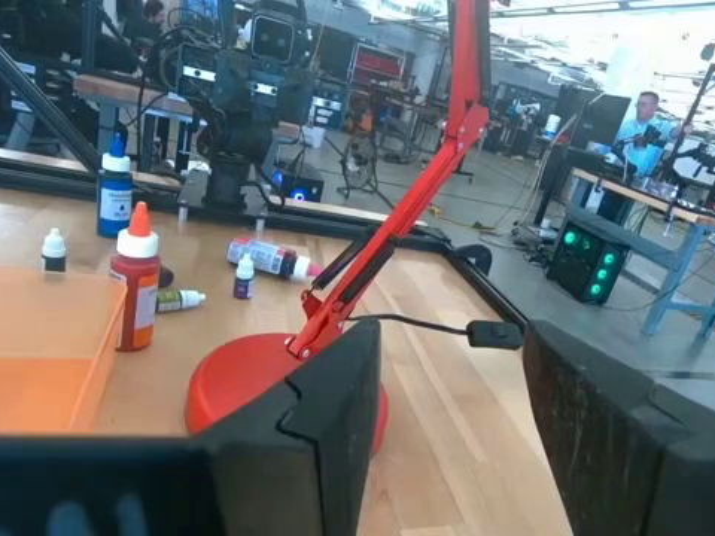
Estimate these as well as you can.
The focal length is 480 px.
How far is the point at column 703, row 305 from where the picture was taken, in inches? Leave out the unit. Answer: 112.3
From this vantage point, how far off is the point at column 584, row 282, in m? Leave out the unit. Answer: 3.084
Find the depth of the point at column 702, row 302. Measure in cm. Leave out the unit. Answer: 289.8
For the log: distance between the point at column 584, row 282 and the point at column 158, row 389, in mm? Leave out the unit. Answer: 3184
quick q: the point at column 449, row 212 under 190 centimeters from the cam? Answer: No
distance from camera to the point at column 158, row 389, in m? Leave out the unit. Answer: 0.365
